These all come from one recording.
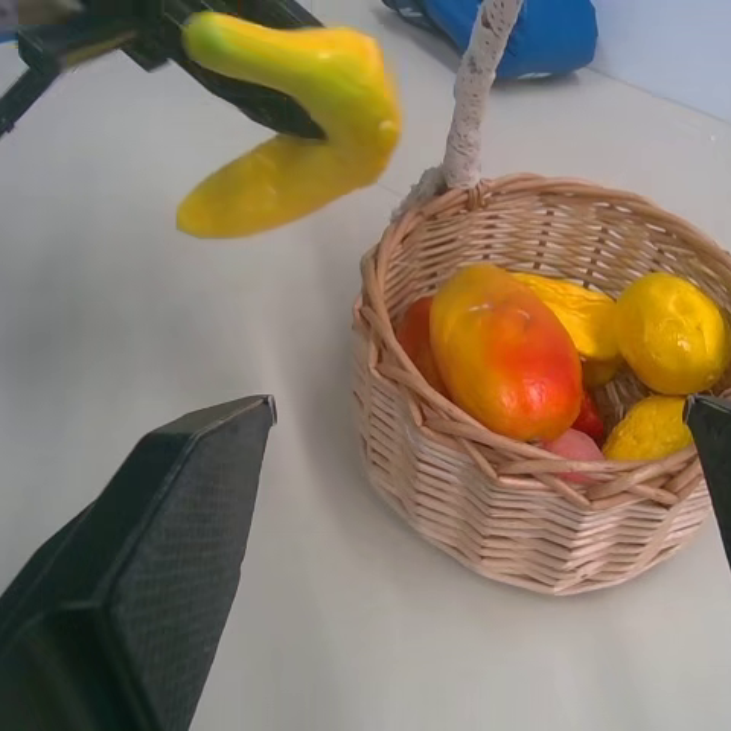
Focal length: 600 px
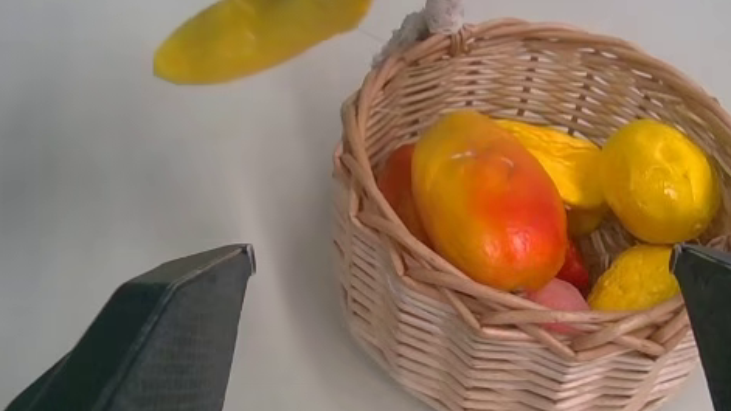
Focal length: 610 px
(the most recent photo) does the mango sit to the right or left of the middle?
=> right
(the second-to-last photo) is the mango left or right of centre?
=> right
